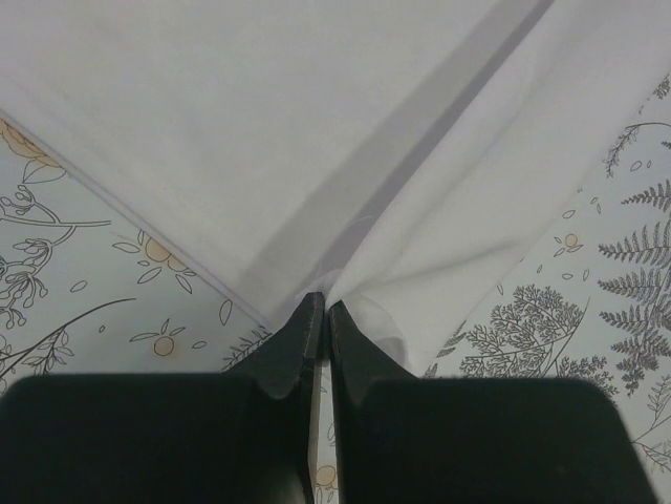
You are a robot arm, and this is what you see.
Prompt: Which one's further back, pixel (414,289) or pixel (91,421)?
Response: pixel (414,289)

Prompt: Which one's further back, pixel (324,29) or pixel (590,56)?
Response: pixel (590,56)

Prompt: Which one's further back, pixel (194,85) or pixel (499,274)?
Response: pixel (499,274)

